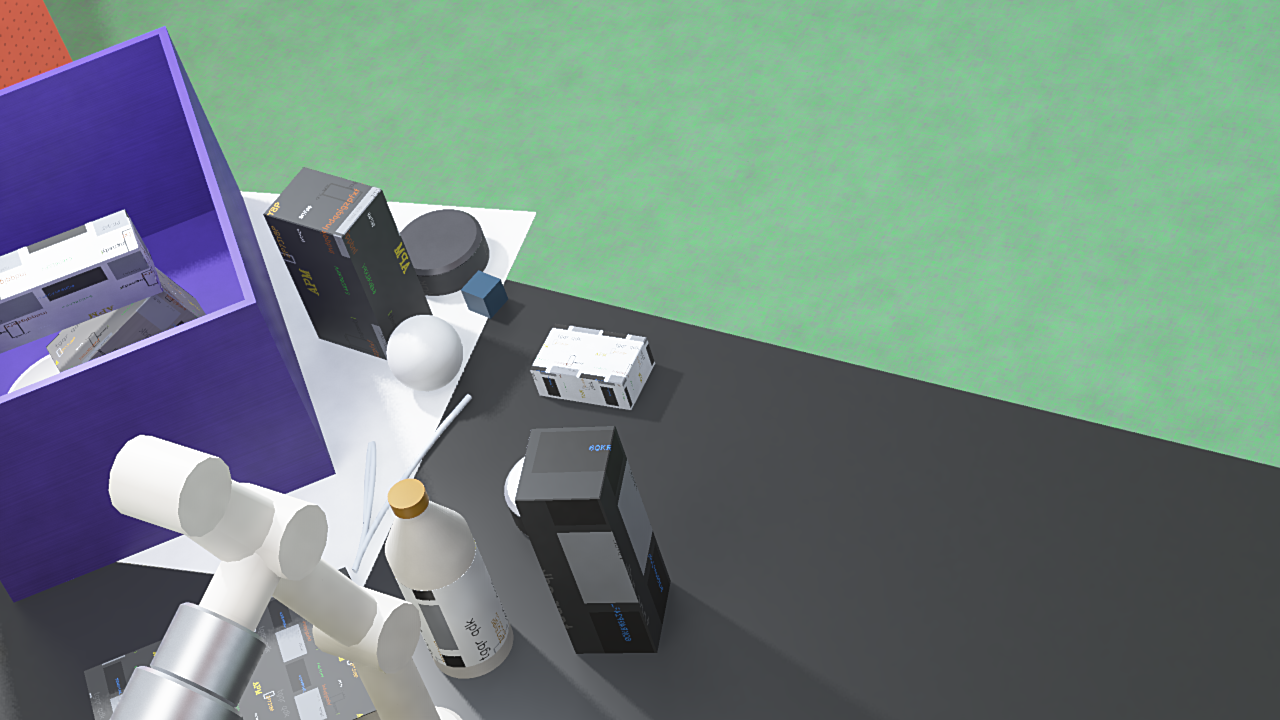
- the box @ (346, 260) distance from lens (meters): 2.63
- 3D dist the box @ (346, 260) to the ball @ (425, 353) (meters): 0.11
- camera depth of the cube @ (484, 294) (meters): 2.72
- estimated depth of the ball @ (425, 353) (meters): 2.64
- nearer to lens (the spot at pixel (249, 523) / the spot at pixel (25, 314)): spot at pixel (249, 523)
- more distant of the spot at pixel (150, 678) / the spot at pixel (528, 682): spot at pixel (528, 682)
